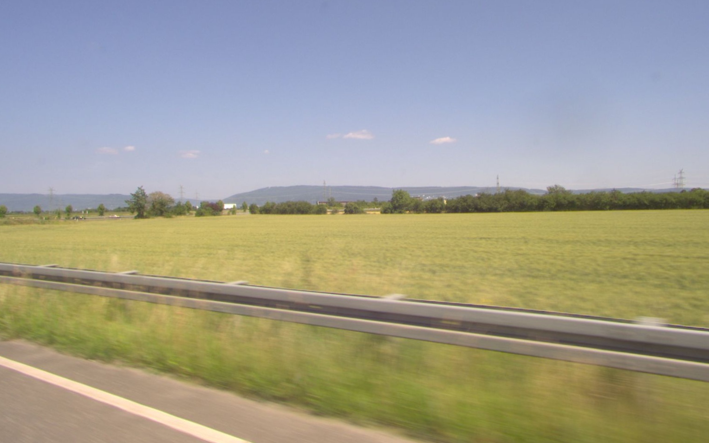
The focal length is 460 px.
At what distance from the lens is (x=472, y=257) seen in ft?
71.0

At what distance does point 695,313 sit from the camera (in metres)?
9.04

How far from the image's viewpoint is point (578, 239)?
2983 cm

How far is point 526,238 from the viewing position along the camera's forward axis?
31.8 metres

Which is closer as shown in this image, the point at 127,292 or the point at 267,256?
the point at 127,292

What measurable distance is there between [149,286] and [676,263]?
19305 mm

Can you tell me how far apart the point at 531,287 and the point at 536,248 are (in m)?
12.3

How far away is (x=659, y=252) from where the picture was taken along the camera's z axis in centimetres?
2130

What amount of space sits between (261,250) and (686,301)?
21.0 m

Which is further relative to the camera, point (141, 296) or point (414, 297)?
point (414, 297)

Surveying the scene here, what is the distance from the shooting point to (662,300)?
1028cm

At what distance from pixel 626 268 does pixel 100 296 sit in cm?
1730

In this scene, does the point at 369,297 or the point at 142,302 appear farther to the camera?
the point at 369,297

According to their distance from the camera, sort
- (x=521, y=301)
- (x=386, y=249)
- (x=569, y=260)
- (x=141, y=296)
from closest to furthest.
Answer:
(x=141, y=296) → (x=521, y=301) → (x=569, y=260) → (x=386, y=249)

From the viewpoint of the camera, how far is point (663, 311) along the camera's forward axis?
30.8 feet

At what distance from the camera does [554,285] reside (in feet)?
45.1

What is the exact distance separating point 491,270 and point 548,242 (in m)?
14.6

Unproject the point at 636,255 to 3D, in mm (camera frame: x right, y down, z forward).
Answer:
(12995, 1494, 20683)

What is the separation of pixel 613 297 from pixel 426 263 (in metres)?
9.18

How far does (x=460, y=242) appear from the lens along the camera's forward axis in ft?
98.3

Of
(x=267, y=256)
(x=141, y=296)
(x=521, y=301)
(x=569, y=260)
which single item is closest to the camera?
(x=141, y=296)

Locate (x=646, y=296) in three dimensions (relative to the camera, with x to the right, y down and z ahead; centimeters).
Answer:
(748, 184, 1153)

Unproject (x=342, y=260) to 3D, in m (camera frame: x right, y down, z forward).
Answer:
(-0.55, 1.75, 21.26)
